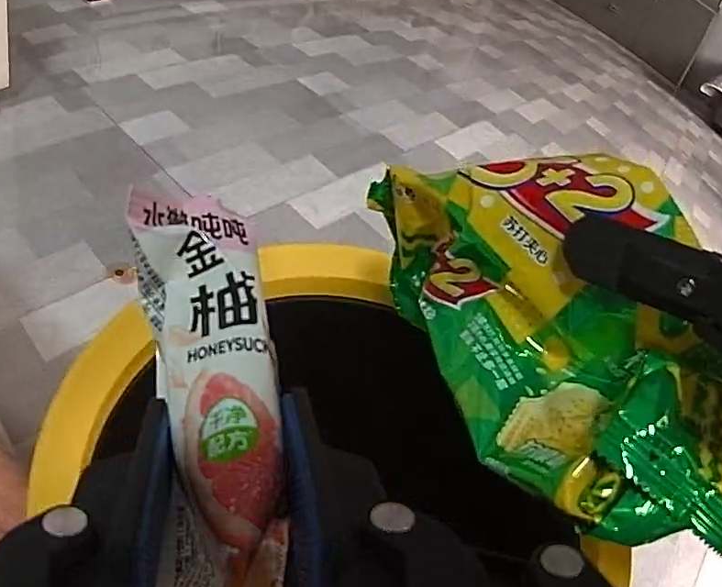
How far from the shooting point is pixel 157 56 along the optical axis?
1436 mm

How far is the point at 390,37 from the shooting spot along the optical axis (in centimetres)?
208.2

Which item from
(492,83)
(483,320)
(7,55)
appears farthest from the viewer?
(492,83)

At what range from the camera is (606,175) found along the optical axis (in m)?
0.156

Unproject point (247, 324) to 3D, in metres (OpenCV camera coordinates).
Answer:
(-0.024, 0.006, 0.116)

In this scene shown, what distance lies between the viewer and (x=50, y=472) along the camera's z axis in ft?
0.565

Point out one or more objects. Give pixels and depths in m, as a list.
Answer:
- yellow bin (78, 412): 0.194 m
- grey tiled floor (317, 81): 1.605 m
- pink-and-white snack wrapper (216, 382): 0.107 m

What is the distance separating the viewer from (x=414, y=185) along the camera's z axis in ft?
0.650

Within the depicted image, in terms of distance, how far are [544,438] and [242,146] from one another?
1217 millimetres

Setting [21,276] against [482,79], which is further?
[482,79]

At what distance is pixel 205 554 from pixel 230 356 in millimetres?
40

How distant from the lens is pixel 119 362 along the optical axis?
21.5 centimetres

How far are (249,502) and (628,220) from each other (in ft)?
0.408

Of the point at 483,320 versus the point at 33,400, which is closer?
the point at 483,320

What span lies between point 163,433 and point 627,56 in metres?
4.705

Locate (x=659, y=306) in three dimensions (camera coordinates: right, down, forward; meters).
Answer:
(0.080, 0.004, 0.135)

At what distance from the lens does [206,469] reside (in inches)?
3.81

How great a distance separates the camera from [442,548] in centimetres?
7.6
